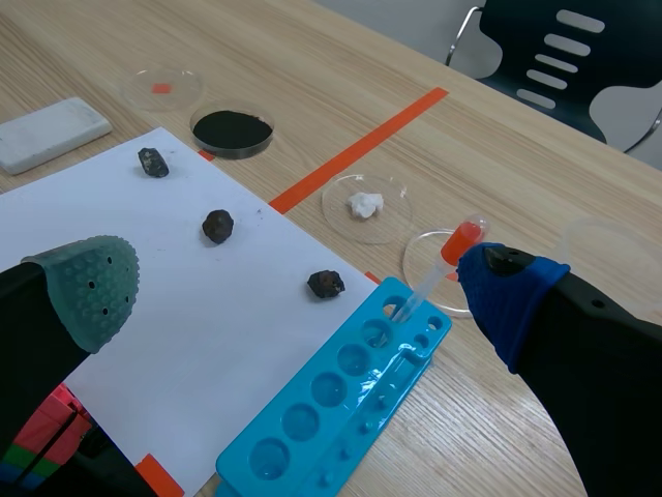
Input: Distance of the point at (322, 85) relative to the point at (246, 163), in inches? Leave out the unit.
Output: 7.0
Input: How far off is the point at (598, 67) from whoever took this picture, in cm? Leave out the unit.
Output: 99.6
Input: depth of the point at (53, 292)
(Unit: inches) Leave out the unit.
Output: 3.3
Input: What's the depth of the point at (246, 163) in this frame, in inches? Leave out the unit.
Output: 16.4
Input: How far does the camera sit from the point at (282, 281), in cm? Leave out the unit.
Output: 33.5
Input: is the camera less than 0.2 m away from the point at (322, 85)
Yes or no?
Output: No.
